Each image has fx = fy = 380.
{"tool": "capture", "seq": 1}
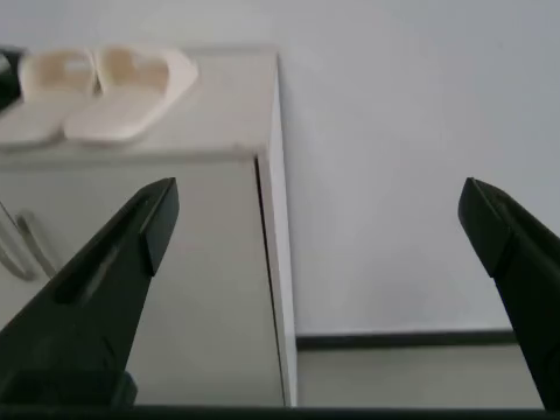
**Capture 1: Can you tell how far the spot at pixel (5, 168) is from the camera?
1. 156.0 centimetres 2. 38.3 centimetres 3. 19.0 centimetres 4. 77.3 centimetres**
2. 38.3 centimetres

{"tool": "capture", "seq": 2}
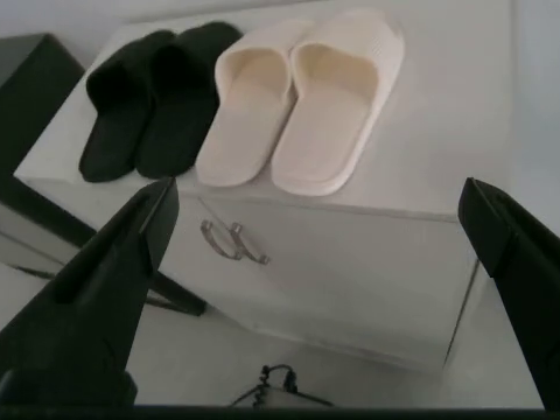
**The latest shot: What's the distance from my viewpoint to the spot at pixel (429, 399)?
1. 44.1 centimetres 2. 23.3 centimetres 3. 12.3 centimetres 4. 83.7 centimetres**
4. 83.7 centimetres

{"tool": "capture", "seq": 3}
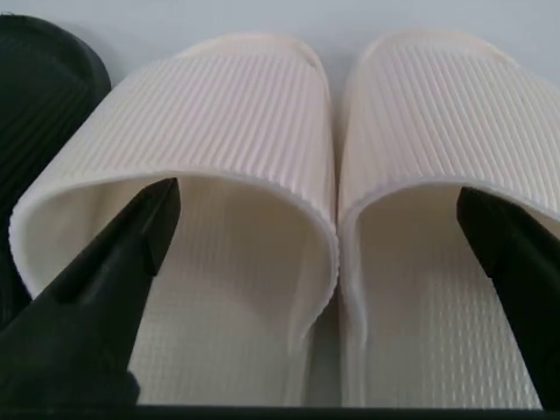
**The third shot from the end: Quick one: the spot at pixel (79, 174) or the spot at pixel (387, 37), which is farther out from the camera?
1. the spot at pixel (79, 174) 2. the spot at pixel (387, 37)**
2. the spot at pixel (387, 37)

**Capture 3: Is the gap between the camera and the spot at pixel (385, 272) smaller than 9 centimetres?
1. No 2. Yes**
1. No

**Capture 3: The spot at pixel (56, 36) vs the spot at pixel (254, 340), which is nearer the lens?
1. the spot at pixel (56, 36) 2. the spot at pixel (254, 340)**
2. the spot at pixel (254, 340)

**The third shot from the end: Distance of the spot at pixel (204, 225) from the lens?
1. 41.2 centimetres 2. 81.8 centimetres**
1. 41.2 centimetres

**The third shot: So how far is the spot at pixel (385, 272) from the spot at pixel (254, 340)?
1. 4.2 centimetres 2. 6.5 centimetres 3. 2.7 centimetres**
2. 6.5 centimetres

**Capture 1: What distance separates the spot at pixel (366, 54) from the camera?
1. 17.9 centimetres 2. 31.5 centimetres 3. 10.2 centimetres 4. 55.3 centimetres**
4. 55.3 centimetres

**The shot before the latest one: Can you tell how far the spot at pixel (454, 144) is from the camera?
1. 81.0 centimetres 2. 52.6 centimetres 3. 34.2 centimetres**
3. 34.2 centimetres

